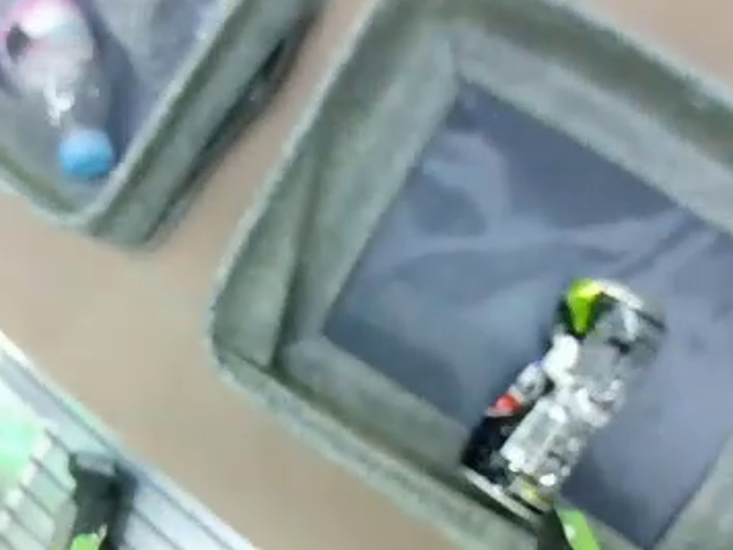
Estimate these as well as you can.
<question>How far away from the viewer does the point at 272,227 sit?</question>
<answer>34.7 cm</answer>
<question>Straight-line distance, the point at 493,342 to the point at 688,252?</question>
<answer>11.1 cm</answer>
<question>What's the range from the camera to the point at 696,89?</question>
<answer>29.0 cm</answer>
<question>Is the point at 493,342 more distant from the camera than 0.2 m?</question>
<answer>Yes</answer>
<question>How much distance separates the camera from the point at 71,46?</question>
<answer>40.9 cm</answer>
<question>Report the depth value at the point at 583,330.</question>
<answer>33.5 cm</answer>
